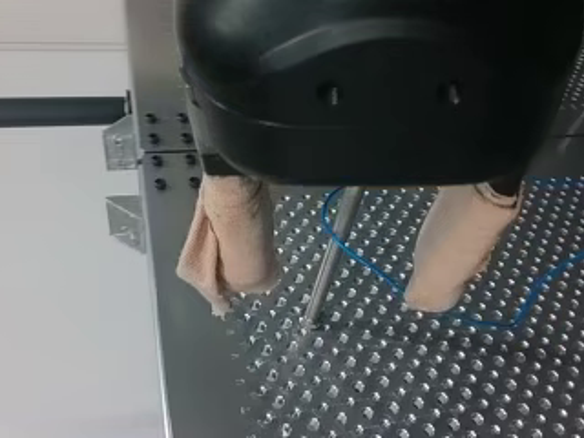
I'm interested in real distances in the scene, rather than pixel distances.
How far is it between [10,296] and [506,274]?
50.9cm

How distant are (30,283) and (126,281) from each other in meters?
0.100

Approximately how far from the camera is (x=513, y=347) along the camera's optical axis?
17.37 inches

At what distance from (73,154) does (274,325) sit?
0.467m

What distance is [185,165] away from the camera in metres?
0.521

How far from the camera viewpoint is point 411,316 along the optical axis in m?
0.448

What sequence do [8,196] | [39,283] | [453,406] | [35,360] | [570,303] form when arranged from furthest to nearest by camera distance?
[8,196] → [39,283] → [35,360] → [570,303] → [453,406]

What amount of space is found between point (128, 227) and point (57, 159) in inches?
11.66

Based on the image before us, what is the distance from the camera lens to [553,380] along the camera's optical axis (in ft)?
1.409

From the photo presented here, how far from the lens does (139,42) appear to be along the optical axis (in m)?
0.634

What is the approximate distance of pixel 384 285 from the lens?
463 mm

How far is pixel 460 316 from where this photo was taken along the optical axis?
453 millimetres

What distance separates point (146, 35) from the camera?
2.119ft

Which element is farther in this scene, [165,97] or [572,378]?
[165,97]

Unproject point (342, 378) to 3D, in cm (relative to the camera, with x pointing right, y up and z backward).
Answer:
(3.7, -11.8, -40.5)

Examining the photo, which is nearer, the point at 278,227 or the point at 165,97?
the point at 278,227

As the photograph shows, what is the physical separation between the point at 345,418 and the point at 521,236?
0.264m

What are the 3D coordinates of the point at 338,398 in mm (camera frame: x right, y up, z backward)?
(33, -128, -390)

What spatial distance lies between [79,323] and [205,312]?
24.3 centimetres

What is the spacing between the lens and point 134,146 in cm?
56.9

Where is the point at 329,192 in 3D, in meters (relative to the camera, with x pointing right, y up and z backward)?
(0.036, 0.025, -0.526)

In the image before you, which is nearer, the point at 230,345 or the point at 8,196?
the point at 230,345

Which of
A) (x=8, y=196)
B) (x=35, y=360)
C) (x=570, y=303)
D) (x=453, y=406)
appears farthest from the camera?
(x=8, y=196)
